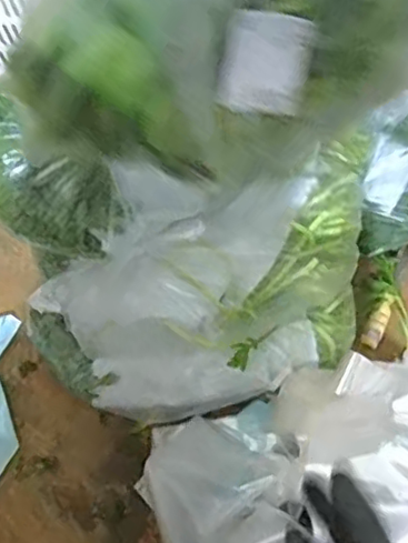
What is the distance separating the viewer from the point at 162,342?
2.478ft

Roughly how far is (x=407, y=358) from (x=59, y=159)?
0.504 meters

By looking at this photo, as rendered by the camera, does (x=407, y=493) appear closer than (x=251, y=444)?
Yes

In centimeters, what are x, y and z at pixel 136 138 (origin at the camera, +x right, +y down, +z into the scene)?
(-5.2, -10.3, 50.3)

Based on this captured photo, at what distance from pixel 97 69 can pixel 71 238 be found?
234mm

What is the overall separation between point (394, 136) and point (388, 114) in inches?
1.12

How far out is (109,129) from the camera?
1.647 ft

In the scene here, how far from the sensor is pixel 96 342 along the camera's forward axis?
30.03 inches

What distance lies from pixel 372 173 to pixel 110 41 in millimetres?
481

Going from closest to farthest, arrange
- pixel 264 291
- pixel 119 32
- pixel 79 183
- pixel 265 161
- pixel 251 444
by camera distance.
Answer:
pixel 119 32 → pixel 265 161 → pixel 79 183 → pixel 264 291 → pixel 251 444

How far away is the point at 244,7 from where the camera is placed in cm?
41.4

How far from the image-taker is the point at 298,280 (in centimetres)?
71.1

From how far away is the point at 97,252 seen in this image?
0.669 m

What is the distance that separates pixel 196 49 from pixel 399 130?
0.491m

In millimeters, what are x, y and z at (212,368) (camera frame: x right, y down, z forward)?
(10, 106, 755)

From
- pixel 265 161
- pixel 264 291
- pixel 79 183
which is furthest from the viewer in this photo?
pixel 264 291

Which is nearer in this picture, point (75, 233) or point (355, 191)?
point (75, 233)

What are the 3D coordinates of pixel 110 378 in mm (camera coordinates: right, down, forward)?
(-106, 119, 767)

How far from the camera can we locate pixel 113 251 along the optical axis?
2.219 feet

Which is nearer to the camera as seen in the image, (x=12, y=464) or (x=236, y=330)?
(x=236, y=330)

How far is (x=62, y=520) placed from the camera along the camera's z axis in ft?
2.622

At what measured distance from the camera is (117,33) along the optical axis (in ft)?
1.455

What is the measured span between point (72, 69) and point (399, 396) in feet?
1.837
